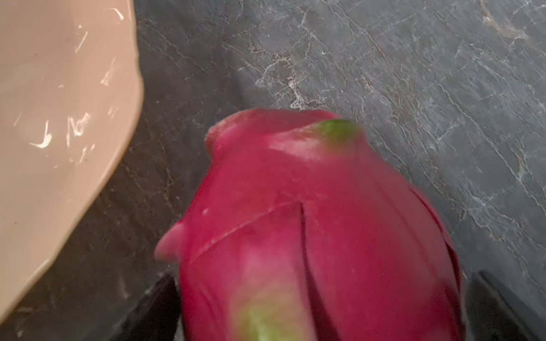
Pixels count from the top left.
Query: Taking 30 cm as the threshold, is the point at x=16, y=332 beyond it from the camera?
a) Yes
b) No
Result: b
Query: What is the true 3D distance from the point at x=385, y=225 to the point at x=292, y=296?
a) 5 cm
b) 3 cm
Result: b
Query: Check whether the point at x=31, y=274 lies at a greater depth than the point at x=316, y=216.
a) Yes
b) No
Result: a
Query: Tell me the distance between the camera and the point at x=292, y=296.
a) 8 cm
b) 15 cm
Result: a
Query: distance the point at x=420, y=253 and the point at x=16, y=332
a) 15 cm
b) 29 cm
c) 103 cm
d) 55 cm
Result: a
